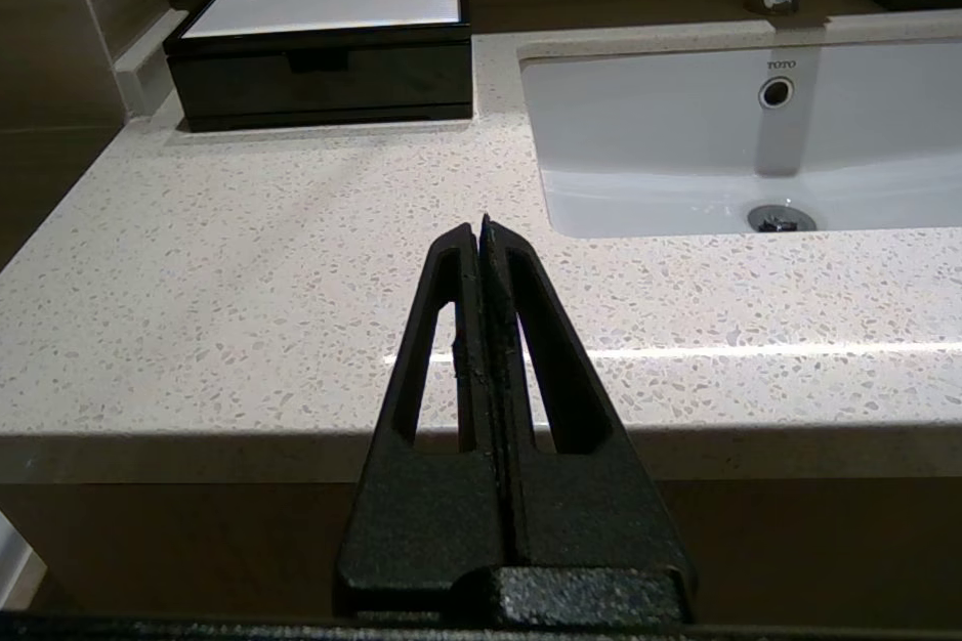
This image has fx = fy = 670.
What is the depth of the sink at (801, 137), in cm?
62.1
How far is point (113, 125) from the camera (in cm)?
53.0
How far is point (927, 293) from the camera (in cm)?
31.5
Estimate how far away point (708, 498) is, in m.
0.309
